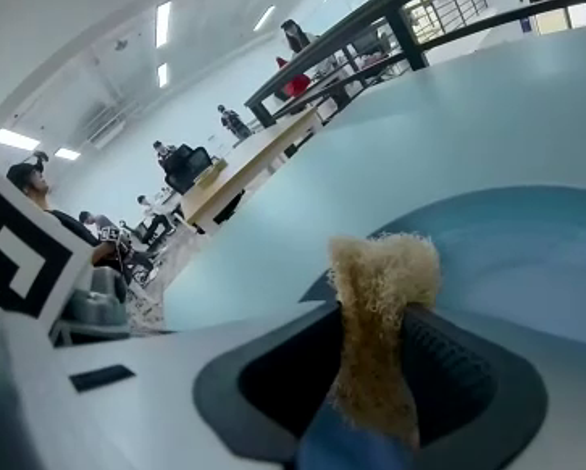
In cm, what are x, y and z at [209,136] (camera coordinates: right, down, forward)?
(-203.6, -217.7, 542.9)

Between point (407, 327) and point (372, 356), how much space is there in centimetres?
2.6

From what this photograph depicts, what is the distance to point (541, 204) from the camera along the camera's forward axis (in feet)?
0.286

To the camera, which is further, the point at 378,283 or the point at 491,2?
the point at 491,2

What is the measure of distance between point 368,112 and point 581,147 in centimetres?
45.1

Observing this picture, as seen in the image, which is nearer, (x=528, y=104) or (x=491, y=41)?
(x=528, y=104)

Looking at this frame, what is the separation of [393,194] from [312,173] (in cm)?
22.1

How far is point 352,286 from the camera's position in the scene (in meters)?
0.108

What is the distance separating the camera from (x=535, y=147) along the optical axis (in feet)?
0.427

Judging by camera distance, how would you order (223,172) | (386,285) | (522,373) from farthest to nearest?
(223,172)
(386,285)
(522,373)

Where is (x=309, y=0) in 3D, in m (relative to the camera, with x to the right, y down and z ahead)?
(-0.014, -5.410, 4.121)

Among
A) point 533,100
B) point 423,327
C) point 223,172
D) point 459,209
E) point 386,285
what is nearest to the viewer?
point 423,327

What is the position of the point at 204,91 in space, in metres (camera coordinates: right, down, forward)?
(-2.244, -3.173, 5.103)

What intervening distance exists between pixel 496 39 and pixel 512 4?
1011 mm

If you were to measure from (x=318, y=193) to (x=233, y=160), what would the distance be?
1.160 m

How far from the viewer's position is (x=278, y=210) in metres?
0.417

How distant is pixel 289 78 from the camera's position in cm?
128.7

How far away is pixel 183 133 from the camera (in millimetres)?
5250

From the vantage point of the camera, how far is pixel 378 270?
0.338 ft

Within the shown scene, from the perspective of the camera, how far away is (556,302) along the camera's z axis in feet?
0.244

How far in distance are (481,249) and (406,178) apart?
14.2 centimetres

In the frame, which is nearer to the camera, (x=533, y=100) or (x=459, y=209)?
(x=459, y=209)

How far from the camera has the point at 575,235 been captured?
73mm
